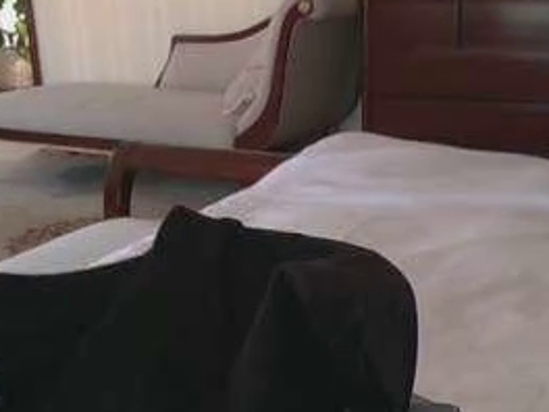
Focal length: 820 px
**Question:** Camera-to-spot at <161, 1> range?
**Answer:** 401 centimeters.

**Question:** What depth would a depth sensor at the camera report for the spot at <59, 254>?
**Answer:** 152 centimeters.

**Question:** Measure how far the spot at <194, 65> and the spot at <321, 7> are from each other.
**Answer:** 112 centimeters.

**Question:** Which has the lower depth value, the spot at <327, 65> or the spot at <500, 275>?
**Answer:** The spot at <500, 275>.

